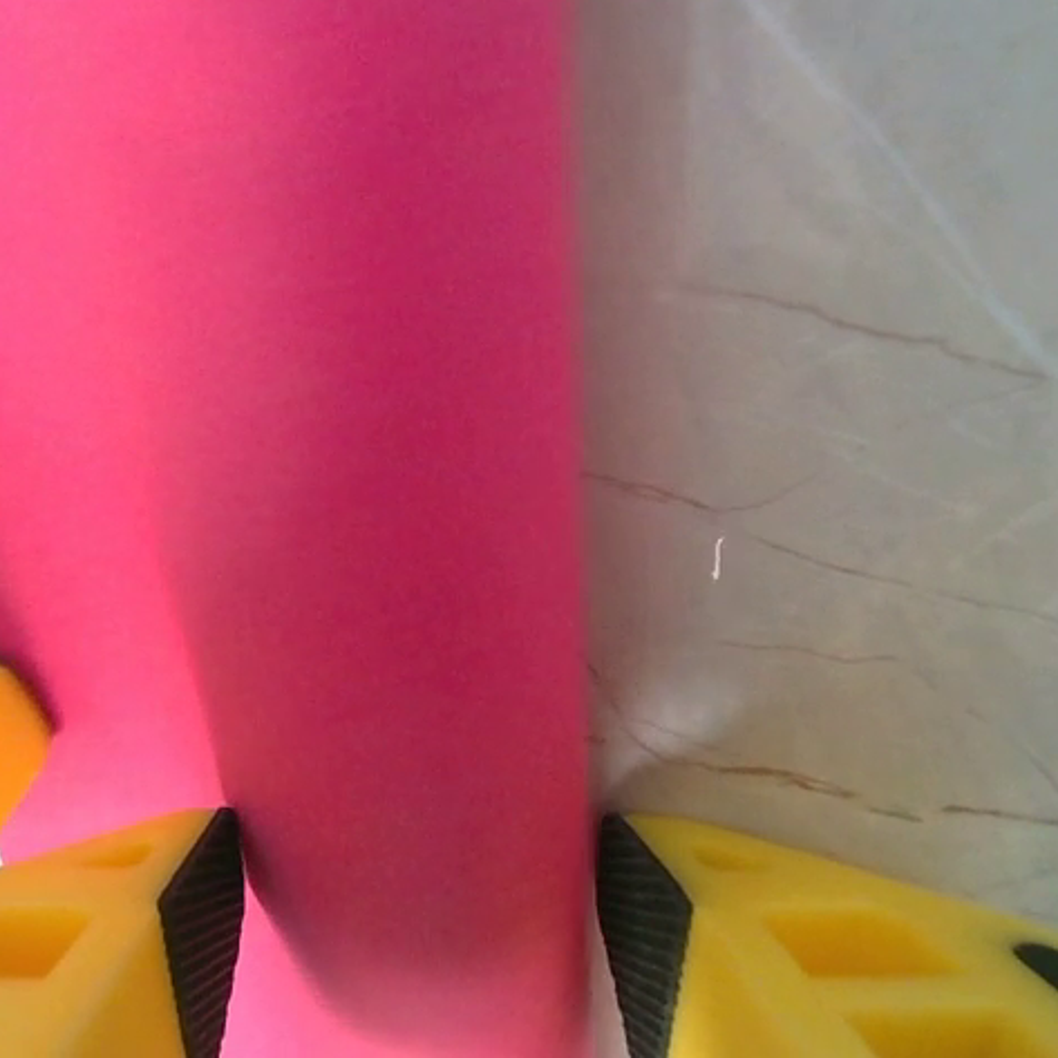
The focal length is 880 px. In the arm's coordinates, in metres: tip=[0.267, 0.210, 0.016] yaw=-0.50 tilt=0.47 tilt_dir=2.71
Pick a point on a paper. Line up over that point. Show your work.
Paper: at (222, 388)
Where the gripper would land: (426, 855)
Offset right in the image ~ -0.021 m
Offset up in the image ~ 0.048 m
Image right, in the arm's axes = (cos(yaw), sin(yaw)) = (cos(-0.50), sin(-0.50)) = (0.878, -0.479)
Image up, in the arm's axes = (-sin(yaw), cos(yaw)) = (0.479, 0.878)
Move = offset right * image right + offset up * image up = -0.021 * (0.878, -0.479) + 0.048 * (0.479, 0.878) = (0.005, 0.052) m
Target = tip + move = (0.267, 0.210) + (0.005, 0.052) = (0.272, 0.262) m
Length of the move = sqrt(0.005**2 + 0.052**2) = 0.052 m
Already lined up (within 0.02 m)? 0.052 >= 0.02, so no
